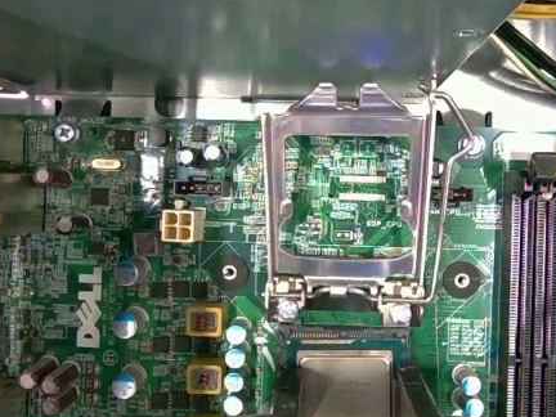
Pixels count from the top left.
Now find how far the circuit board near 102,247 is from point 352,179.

8.5 cm.

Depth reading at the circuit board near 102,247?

17.2 cm.

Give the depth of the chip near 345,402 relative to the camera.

15.8 cm.

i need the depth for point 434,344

16.2 cm.

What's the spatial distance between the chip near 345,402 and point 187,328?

5.4 cm.

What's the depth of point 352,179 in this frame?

16.4 cm.

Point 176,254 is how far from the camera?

17.0 cm.

